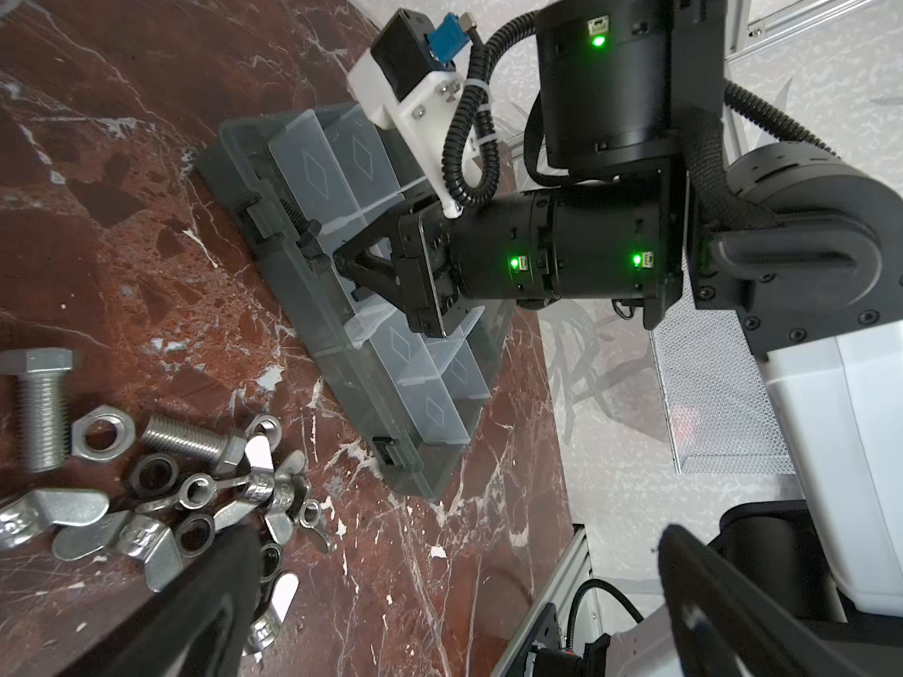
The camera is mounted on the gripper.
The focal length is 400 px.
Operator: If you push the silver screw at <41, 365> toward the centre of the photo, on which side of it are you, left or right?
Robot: left
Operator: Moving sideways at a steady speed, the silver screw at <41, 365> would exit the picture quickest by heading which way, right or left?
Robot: left
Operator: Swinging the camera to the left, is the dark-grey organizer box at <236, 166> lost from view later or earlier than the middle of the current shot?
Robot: later
